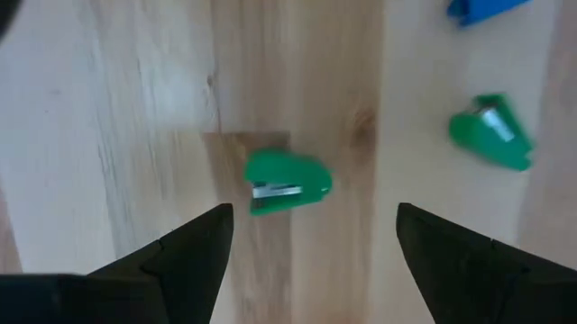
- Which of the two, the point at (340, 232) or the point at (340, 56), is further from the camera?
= point at (340, 232)
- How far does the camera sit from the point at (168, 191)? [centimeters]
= 13.9
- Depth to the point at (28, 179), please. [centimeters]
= 13.1
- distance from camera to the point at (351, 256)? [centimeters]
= 15.8
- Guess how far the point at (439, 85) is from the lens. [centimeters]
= 14.2
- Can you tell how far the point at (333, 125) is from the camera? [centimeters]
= 14.1
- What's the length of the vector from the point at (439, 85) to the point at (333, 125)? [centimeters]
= 5.6
